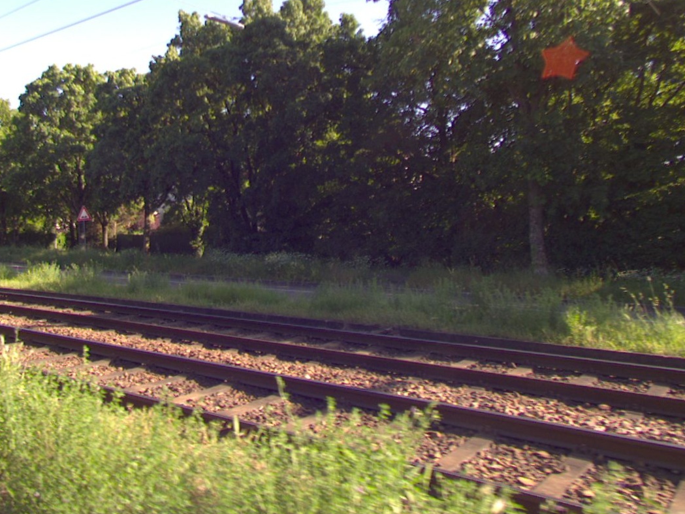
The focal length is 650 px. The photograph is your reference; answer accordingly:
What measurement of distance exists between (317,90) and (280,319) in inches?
772

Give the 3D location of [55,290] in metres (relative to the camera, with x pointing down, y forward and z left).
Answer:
(0.85, 15.51, 7.17)

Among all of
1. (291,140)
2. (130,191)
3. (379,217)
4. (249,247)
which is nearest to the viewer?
(291,140)

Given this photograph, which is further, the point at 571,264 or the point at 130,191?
the point at 130,191

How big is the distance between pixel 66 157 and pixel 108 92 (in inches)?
212

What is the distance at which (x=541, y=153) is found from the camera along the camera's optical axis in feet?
73.0

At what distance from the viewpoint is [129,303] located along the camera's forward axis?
44.7 ft

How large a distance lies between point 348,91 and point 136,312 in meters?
21.3

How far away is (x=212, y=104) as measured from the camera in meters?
32.7

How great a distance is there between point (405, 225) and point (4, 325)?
734 inches

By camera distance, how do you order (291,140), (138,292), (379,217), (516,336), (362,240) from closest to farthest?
(516,336) → (138,292) → (291,140) → (379,217) → (362,240)

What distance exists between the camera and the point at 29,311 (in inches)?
530

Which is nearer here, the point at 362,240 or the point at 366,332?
the point at 366,332

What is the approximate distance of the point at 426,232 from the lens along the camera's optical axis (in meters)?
26.5

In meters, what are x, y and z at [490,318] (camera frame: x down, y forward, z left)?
(0.89, 10.42, -2.16)

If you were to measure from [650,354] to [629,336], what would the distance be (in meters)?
0.54

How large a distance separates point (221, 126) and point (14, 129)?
1678 cm

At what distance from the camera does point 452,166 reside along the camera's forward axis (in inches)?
1054

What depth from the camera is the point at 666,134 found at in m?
23.3

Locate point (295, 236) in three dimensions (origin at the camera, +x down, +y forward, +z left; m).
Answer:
(-0.92, 30.23, 2.22)

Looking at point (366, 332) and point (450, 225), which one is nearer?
point (366, 332)

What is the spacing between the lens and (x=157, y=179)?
27560 millimetres

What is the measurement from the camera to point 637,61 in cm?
2200
